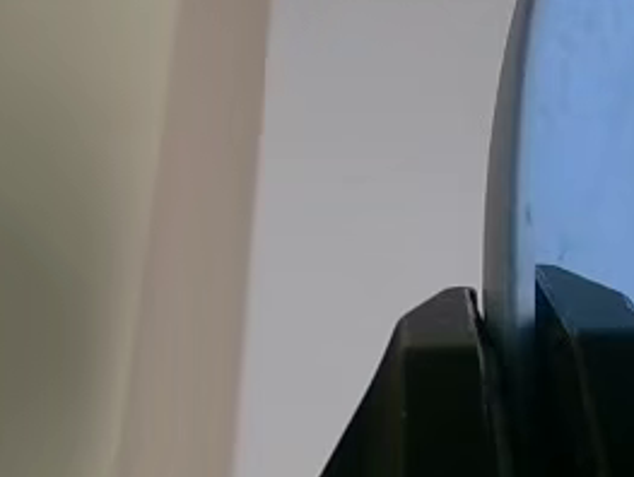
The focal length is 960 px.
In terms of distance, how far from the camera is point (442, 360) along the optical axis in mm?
74

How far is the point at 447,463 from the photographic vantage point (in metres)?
0.066

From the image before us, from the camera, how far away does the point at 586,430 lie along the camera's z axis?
6.8 cm

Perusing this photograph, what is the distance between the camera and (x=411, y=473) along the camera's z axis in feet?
0.216

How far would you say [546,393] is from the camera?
75 mm
